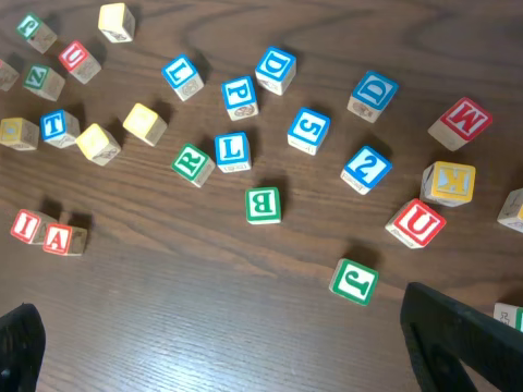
What is the projected distance from the fingertips to the cube at column 374, row 92 along the approach direction?
a: 46.5 centimetres
b: 25.6 centimetres
Answer:
b
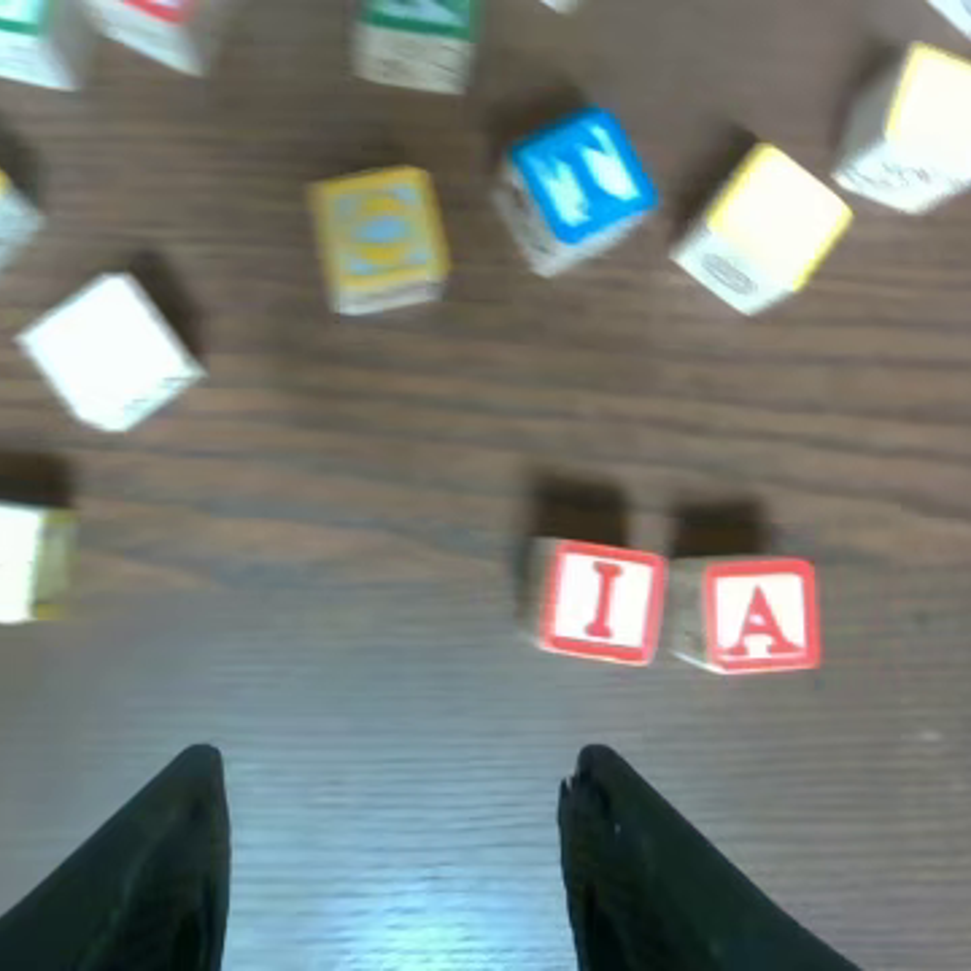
What is the projected distance from the fingertips to the cube at column 756, row 244 along the approach direction?
a: 17.2 centimetres
b: 10.5 centimetres
c: 6.4 centimetres
Answer:
a
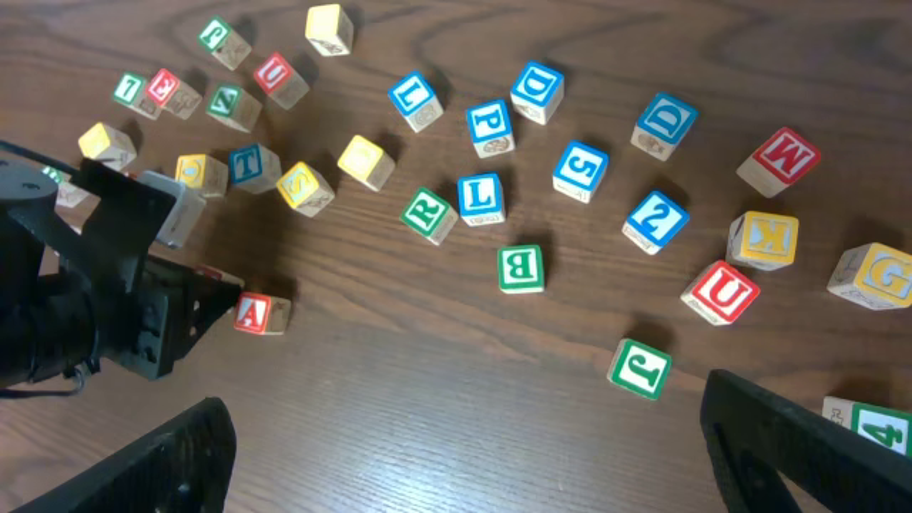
What is the projected distance from the fingertips to the cube at column 657, row 220 along the approach direction?
a: 46.7 centimetres
b: 10.2 centimetres
c: 4.7 centimetres
d: 21.8 centimetres
Answer:
d
